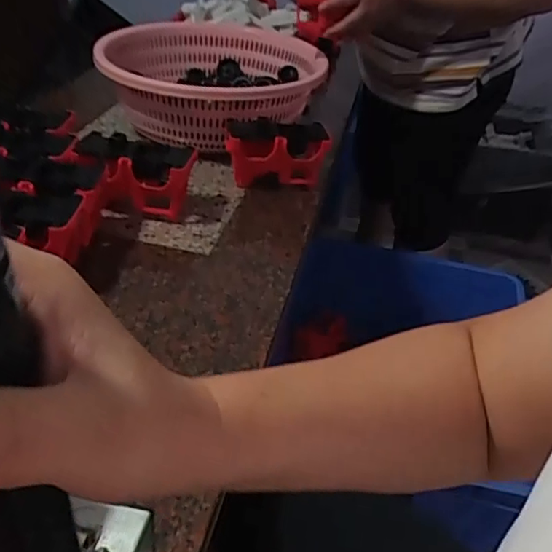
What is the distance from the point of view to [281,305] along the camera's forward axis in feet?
2.184

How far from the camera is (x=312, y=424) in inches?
9.10

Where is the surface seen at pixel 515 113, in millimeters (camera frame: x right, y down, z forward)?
(880, -598, 2109)

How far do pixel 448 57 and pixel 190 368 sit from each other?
784mm

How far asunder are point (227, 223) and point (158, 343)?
0.863 ft

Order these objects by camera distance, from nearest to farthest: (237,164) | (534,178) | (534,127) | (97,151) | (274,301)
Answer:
1. (274,301)
2. (97,151)
3. (237,164)
4. (534,178)
5. (534,127)

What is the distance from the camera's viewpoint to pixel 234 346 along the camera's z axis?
59.9 cm

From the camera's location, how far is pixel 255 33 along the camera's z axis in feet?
3.676

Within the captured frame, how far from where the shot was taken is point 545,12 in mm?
915

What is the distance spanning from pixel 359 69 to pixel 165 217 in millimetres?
642

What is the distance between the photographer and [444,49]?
3.368ft

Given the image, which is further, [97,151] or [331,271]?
[331,271]

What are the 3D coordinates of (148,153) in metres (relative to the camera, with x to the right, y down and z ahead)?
(-0.165, -0.159, 0.740)

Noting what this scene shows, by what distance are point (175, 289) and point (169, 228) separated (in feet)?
0.433

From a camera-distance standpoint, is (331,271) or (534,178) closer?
(331,271)

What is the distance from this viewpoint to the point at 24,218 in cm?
60.0

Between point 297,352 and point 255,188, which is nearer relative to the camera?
point 255,188

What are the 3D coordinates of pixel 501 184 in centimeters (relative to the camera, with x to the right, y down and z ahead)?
(76.7, -31.1, 195.2)

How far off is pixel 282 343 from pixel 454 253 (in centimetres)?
97.4

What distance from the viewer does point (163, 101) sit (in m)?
0.864

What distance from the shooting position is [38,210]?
614mm

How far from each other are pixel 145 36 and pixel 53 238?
1.941ft

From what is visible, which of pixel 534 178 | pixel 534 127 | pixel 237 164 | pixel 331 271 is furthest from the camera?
pixel 534 127
